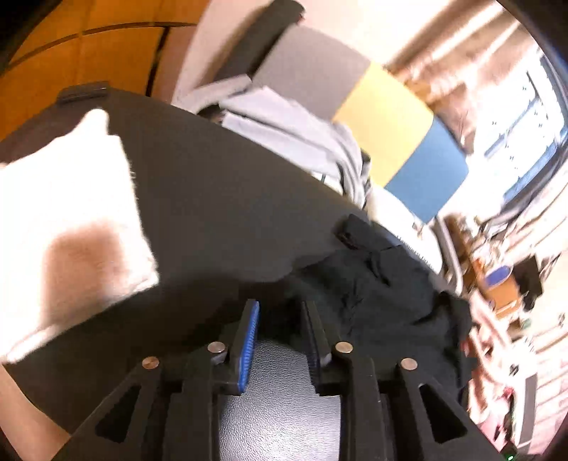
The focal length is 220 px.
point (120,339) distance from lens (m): 0.13
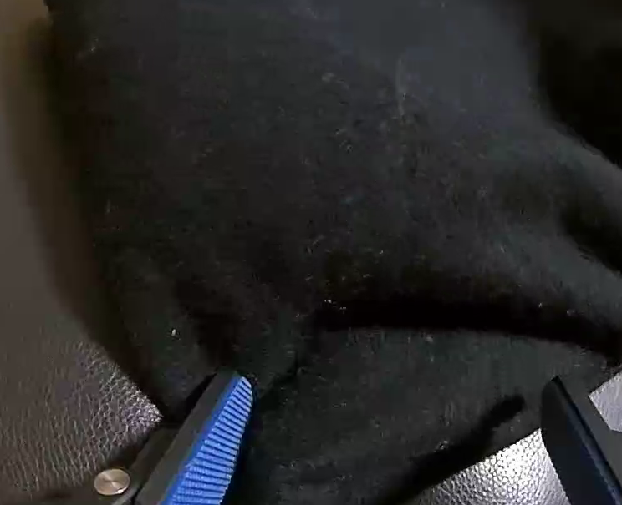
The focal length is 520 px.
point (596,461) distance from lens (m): 0.07
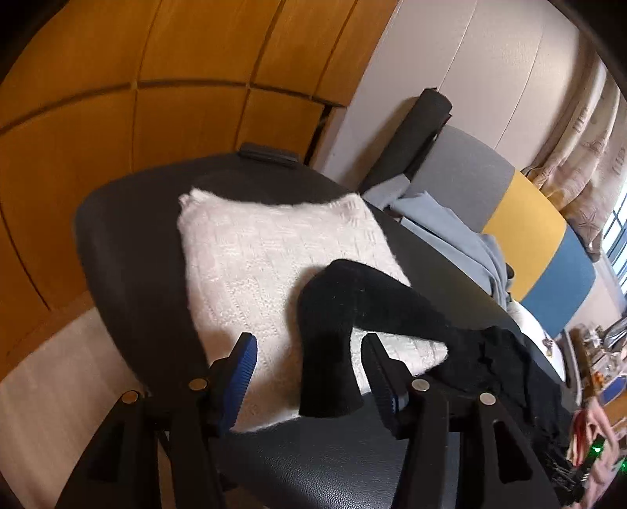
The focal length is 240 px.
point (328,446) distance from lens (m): 0.17
